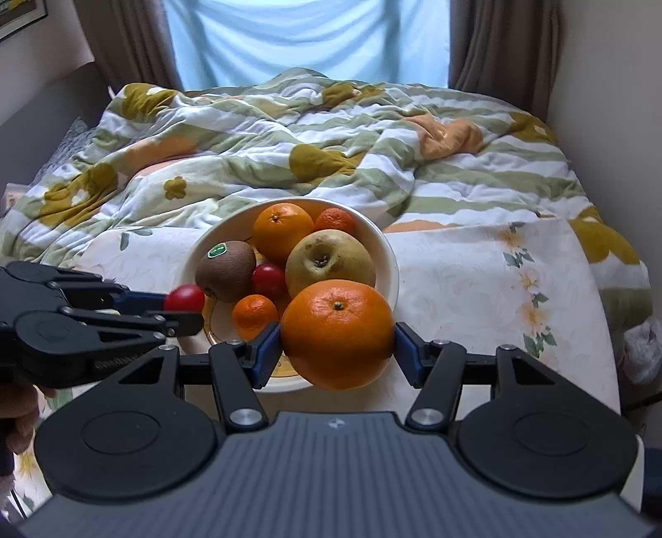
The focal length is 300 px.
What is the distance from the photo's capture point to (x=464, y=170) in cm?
68.8

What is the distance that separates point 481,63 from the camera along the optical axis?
3.176 feet

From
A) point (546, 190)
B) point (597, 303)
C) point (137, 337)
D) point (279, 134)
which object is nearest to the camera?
point (137, 337)

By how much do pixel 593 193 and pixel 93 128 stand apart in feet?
6.550

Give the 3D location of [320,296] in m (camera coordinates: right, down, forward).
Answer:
(-0.006, 0.017, 0.128)

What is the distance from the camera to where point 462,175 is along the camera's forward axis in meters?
0.680

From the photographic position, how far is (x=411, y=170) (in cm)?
67.3

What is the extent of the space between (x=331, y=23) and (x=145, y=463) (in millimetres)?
1469

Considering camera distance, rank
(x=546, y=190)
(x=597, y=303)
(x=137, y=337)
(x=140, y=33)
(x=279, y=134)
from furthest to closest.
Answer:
(x=140, y=33) → (x=279, y=134) → (x=546, y=190) → (x=597, y=303) → (x=137, y=337)

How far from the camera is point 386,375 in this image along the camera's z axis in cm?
22.4

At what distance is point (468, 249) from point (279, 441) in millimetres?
294

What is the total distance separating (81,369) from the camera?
0.094 metres

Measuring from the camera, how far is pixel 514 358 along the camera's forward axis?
3.08 inches

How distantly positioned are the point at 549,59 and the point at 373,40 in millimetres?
756

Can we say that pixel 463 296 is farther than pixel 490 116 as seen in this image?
No

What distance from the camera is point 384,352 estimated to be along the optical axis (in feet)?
0.397

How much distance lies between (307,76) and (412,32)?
526mm

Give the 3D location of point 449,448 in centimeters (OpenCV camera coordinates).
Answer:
(2.2, 3.7, 4.7)

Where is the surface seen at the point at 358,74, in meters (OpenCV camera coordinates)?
(0.109, -0.821, 1.242)

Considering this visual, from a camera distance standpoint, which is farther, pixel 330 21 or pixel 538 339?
pixel 330 21

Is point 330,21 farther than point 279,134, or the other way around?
point 330,21

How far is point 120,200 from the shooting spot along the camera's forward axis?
73.5cm
